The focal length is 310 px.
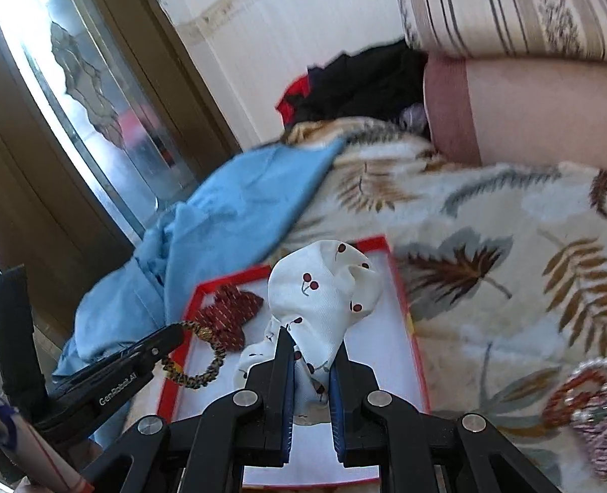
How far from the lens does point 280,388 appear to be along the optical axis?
0.265 feet

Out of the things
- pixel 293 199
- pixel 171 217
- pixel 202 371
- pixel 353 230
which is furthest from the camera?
pixel 171 217

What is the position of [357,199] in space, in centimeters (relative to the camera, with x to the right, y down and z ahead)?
(8.6, -7.5, 48.5)

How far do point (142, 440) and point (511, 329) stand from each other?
284mm

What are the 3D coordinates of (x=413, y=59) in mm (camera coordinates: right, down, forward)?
(233, -402, 541)

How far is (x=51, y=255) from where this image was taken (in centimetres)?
74.2

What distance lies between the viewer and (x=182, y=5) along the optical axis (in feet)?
2.898

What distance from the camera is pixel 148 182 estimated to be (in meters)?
0.996

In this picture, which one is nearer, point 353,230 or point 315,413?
point 315,413

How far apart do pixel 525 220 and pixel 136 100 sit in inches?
45.55

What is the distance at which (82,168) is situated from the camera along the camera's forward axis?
79.4 centimetres

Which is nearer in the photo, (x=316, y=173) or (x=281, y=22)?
(x=316, y=173)

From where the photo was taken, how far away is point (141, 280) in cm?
46.0

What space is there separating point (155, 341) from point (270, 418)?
0.170 meters

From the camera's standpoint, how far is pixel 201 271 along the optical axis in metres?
0.465

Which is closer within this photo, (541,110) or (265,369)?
(265,369)

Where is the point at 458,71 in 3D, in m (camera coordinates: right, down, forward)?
(0.265, -0.307, 0.423)

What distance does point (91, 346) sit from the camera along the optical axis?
0.381 meters

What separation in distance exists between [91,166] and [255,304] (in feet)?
2.813

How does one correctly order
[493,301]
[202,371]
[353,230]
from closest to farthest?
[493,301] → [202,371] → [353,230]

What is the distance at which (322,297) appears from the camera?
10.8 cm

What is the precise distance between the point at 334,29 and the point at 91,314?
925 mm

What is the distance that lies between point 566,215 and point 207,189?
2.432ft
